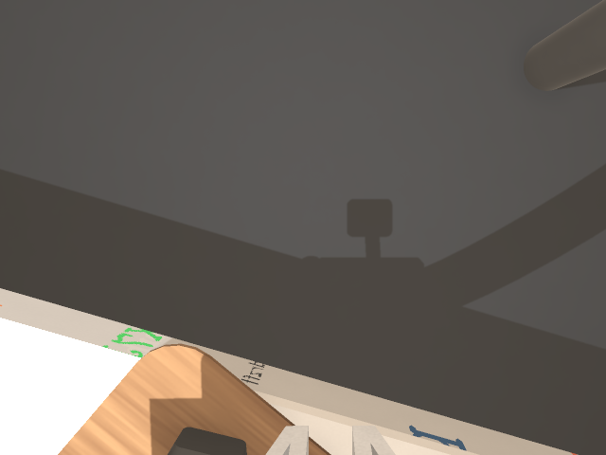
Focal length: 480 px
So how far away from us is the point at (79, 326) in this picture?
18.3 cm

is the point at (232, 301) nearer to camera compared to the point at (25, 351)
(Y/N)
N

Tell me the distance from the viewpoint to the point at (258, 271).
91.4 cm

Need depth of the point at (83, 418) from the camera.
17.4 cm

